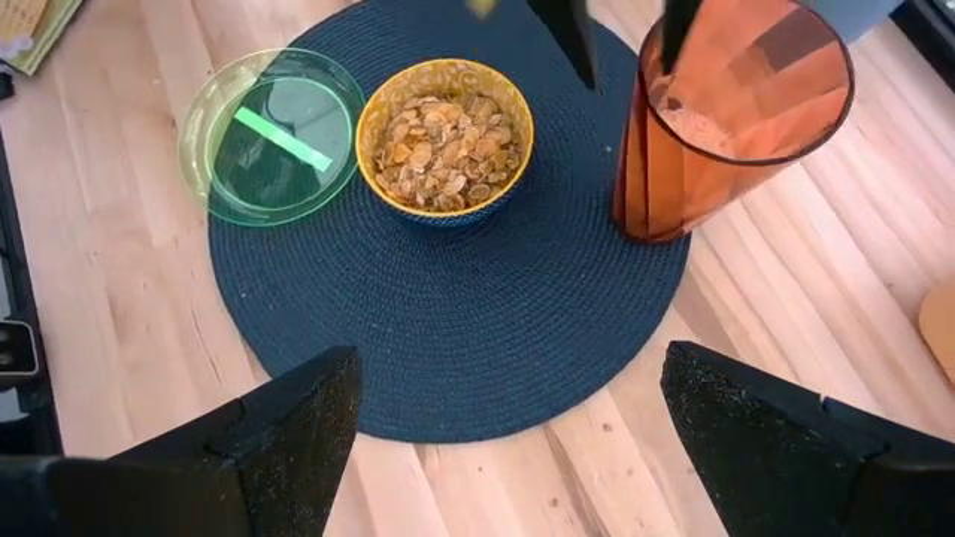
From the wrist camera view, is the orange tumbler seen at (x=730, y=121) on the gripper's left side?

no

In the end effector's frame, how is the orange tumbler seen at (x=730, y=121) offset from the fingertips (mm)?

right: 141; up: 39; forward: 204

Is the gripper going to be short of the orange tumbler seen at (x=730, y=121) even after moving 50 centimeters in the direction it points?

no

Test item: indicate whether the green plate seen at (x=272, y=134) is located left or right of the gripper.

left

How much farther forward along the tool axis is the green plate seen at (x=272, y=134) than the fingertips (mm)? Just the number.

318

